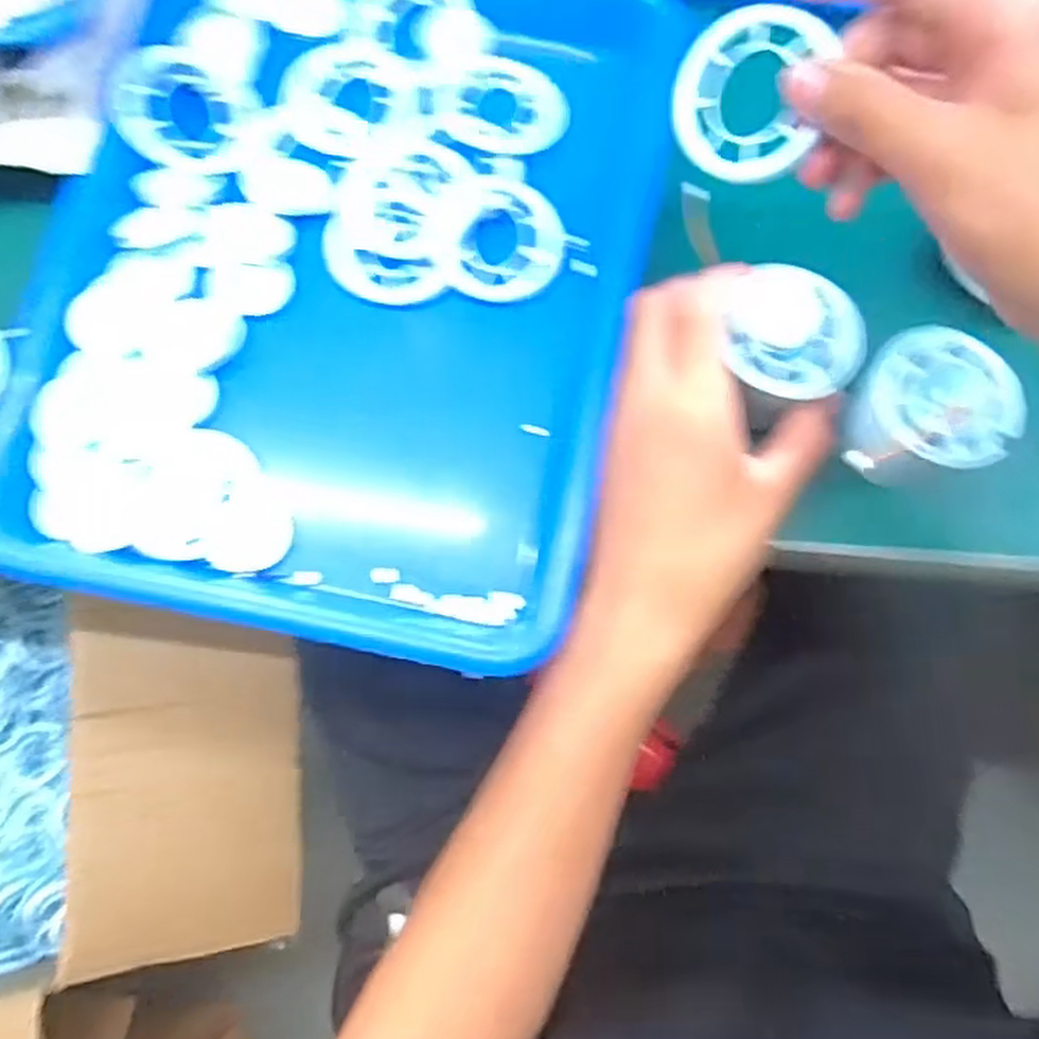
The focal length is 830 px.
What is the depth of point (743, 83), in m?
0.294
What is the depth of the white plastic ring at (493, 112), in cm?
39.7
